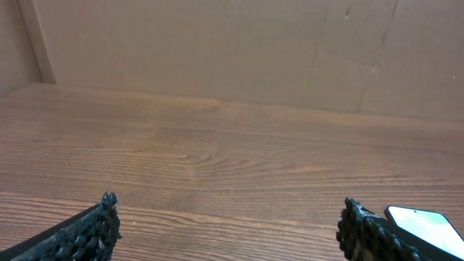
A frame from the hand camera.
left/right + up/down from the tool axis to the phone
Answer in centimetres. right: 24.8 / down: 16.8
Along the approach direction, how far must the gripper still advance to reach the phone, in centimetres? Just the number. 14.8
